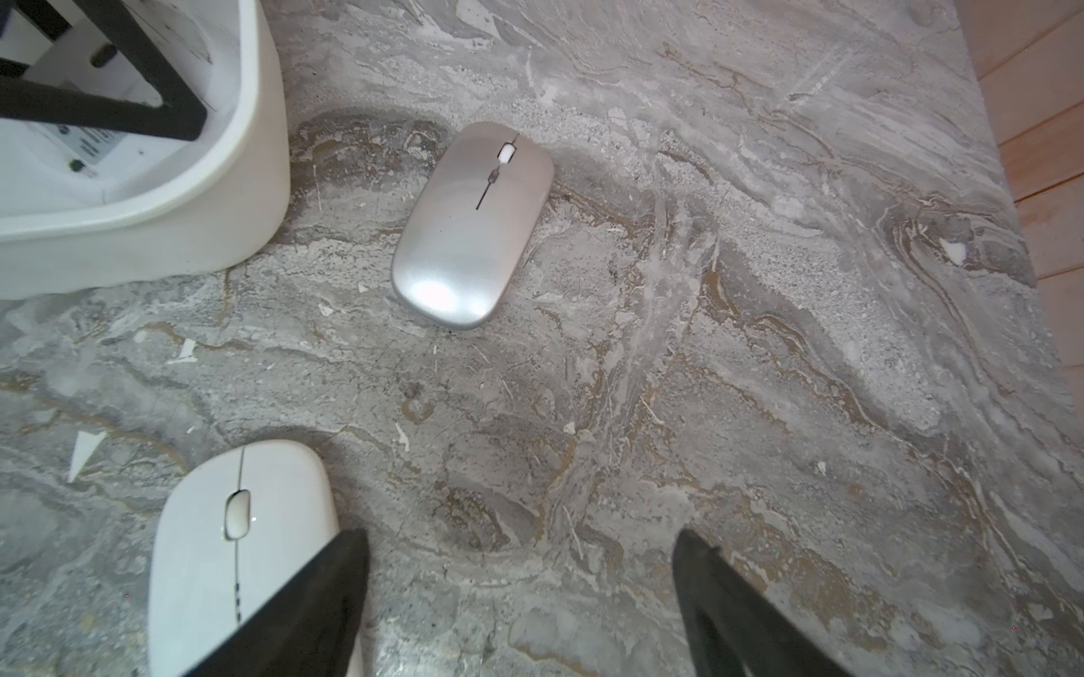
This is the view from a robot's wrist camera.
### Can you tell whether the mouse at (483, 196) is broader than 1 inch?
Yes.

### Along its longest axis, how long is the mouse at (483, 196)? Round it. Say it as you would aloud.
Four inches.

